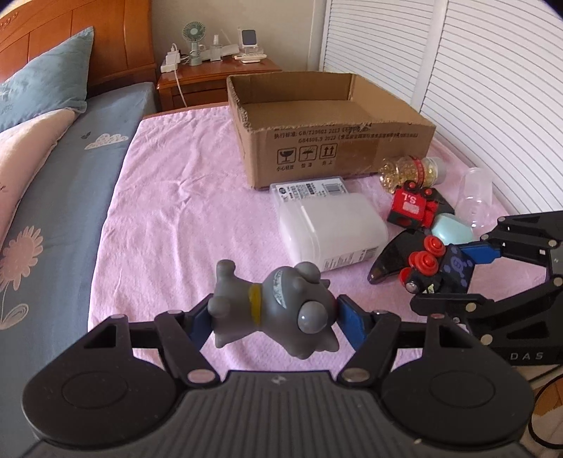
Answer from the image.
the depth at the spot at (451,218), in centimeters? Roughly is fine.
It's 25 centimeters away.
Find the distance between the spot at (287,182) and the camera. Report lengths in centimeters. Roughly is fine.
Roughly 29 centimeters from the viewpoint.
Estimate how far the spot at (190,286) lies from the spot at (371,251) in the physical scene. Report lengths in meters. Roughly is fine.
0.16 meters
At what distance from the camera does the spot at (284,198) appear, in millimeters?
About 275 millimeters from the camera.
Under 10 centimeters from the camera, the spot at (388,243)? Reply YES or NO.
NO
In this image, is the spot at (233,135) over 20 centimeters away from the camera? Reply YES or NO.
YES
